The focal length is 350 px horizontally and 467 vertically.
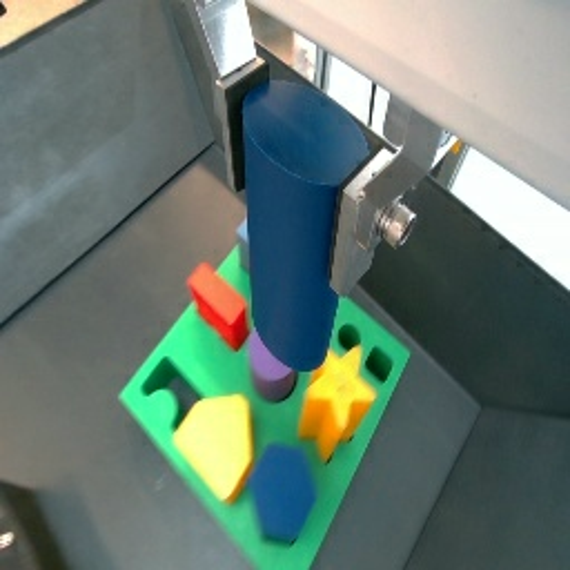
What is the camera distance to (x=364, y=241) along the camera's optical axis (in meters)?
0.123

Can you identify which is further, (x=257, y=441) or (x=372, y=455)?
(x=372, y=455)

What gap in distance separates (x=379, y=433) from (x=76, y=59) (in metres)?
0.548

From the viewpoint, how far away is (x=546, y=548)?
293 mm

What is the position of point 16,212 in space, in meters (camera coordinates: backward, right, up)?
(-0.451, -0.344, 0.071)

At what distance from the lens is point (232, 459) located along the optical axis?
11.74 inches

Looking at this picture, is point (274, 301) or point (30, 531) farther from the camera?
point (30, 531)

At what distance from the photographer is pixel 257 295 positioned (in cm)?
17.8

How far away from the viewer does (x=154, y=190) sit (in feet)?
1.771

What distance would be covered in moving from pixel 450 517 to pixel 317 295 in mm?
311

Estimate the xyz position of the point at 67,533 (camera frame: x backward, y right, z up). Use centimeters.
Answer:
(-36.3, -22.2, -19.7)

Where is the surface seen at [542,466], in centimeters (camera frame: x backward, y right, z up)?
(-33.5, 25.7, -13.3)

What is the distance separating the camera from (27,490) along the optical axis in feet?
1.223

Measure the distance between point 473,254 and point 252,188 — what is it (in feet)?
1.027

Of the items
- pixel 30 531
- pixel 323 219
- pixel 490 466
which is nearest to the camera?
pixel 323 219

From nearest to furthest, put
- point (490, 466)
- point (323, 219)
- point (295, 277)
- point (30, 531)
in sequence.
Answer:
point (323, 219), point (295, 277), point (30, 531), point (490, 466)

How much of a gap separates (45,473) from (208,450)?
222mm

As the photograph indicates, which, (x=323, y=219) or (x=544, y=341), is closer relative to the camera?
(x=323, y=219)

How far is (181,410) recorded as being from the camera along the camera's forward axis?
15.61 inches

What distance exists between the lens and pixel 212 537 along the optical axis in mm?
363

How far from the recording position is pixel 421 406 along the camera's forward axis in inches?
16.54

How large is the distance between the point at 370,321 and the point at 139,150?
38.9 cm

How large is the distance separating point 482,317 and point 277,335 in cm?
30.3
